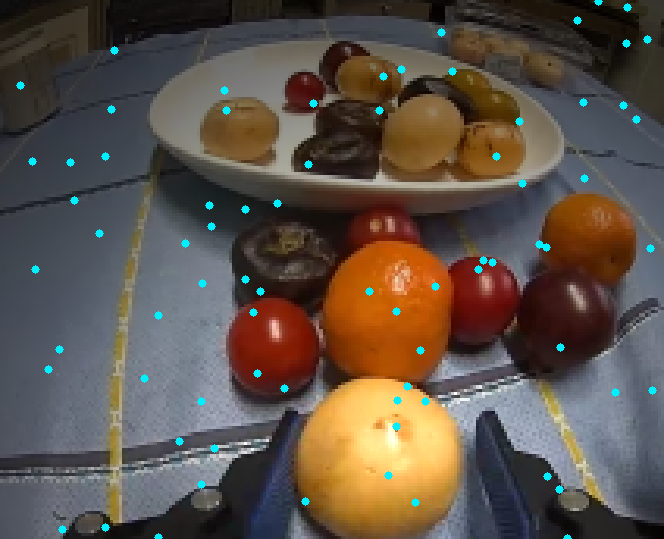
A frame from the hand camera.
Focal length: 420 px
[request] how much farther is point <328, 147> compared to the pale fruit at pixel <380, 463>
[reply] roughly 0.10 metres
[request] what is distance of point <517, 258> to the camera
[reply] roughly 0.19 metres
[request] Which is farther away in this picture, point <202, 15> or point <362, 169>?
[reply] point <202, 15>
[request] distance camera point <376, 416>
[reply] roughly 0.09 metres
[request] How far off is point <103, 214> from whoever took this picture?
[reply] roughly 0.21 metres
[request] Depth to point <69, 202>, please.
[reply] roughly 0.22 metres
